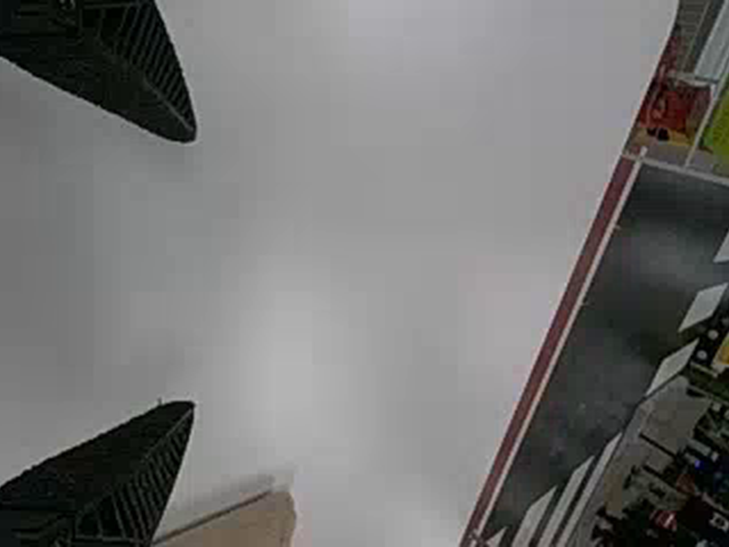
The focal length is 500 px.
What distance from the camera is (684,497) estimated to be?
260.23 inches

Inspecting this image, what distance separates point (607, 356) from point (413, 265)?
3997 mm

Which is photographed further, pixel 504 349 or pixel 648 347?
pixel 648 347

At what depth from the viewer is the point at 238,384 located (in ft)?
0.951

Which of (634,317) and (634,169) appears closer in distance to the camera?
(634,169)

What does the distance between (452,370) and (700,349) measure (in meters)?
8.651

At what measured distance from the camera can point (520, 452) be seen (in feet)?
10.886

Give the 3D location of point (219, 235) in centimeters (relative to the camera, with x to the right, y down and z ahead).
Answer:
(-6.9, -1.8, 24.2)

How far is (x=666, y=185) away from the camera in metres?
3.146

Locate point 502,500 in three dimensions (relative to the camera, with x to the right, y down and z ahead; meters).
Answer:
(0.993, 1.633, 3.485)

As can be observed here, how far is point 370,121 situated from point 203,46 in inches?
3.89

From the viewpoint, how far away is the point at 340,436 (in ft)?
1.251

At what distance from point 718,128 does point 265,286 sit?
134.2cm

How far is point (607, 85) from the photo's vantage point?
16.96 inches

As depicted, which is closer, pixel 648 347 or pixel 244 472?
pixel 244 472

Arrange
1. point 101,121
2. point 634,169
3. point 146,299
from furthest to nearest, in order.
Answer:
point 634,169 → point 146,299 → point 101,121

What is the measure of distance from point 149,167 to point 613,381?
15.664 ft

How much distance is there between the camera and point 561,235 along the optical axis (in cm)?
49.6

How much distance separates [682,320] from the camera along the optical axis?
5.314 m

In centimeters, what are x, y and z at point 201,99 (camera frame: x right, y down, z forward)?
(-6.8, -7.3, 20.9)

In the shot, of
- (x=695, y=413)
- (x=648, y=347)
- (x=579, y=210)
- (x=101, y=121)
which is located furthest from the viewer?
(x=695, y=413)

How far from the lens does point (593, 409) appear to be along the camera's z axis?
13.751 feet

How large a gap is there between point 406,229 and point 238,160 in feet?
0.439
